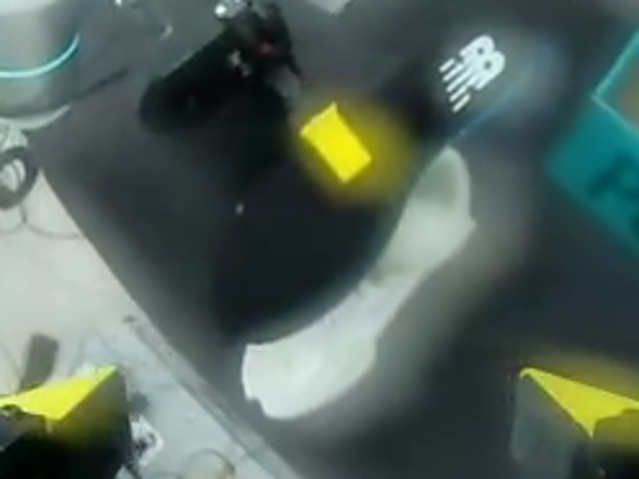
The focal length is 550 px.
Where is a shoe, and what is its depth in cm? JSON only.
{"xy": [359, 315], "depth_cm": 45.1}
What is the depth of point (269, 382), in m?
0.465
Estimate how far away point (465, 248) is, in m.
0.541
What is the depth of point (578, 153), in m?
0.489
